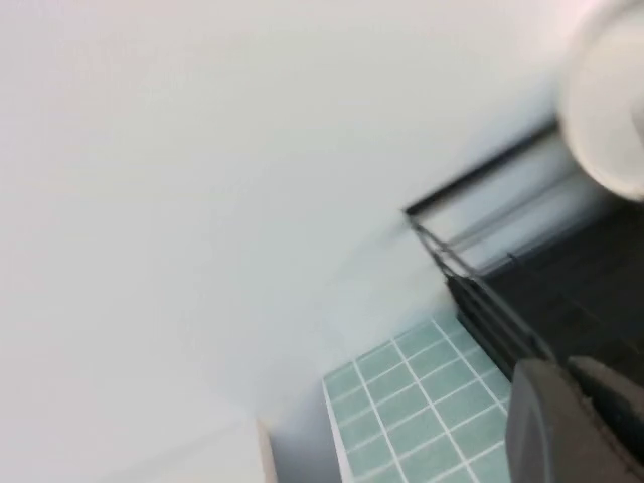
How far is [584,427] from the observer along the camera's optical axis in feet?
0.286

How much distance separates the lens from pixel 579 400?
95 mm

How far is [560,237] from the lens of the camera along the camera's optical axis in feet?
2.051

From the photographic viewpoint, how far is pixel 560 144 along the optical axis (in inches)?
24.12

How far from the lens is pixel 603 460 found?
0.079 metres

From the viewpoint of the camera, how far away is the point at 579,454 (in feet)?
0.263

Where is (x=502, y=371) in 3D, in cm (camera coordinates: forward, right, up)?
(55.0, 15.9, -11.1)

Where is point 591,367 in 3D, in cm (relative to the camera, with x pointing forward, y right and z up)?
(10.8, 4.7, -2.1)

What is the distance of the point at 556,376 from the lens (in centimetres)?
10.3

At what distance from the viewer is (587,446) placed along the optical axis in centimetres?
8.2

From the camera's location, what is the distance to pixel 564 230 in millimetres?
633

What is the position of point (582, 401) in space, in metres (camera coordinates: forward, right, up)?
(0.094, 0.039, -0.024)
